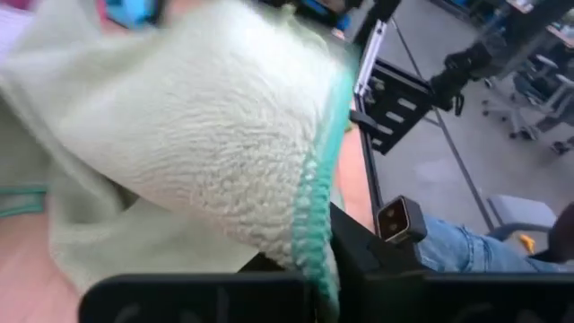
Between point [421, 46] and point [377, 18], the one lying at greater depth is point [421, 46].
Point [504, 114] sits 3.68 m from the camera.
From the lens, point [403, 147] is about 2.28 m away.
Point [552, 142] lies at roughly 3.59 m from the camera.
Measured from the camera, point [508, 122] is 3.79 m away.
From where the picture was taken, point [452, 42] is about 3.99 m away.
